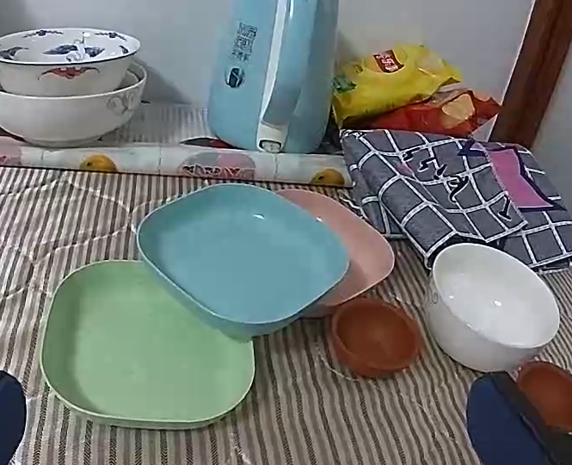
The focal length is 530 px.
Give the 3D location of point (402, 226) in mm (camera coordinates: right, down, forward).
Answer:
(110, -6, 493)

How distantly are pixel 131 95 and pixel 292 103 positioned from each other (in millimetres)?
168

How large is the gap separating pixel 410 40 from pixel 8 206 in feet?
1.899

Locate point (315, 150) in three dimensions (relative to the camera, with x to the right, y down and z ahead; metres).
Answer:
(0.036, -0.098, 0.631)

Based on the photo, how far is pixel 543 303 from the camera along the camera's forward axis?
42.1 centimetres

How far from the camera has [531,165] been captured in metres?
0.611

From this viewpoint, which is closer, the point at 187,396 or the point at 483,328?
the point at 187,396

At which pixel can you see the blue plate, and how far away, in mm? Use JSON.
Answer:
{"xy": [242, 258], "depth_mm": 408}

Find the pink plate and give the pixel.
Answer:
(355, 241)

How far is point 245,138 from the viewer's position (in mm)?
585

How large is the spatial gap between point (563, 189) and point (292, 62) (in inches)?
19.67

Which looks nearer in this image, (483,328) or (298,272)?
(298,272)

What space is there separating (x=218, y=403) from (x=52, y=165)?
0.315 meters

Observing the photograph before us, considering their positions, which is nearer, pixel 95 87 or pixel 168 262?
pixel 168 262

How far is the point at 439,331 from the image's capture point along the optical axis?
39.9 cm

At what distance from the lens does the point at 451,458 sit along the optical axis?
33.9 cm

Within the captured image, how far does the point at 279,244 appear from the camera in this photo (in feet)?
1.393

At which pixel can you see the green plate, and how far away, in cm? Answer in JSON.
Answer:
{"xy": [148, 344], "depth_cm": 36.4}

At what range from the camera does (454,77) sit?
63.1 centimetres

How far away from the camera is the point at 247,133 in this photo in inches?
22.88
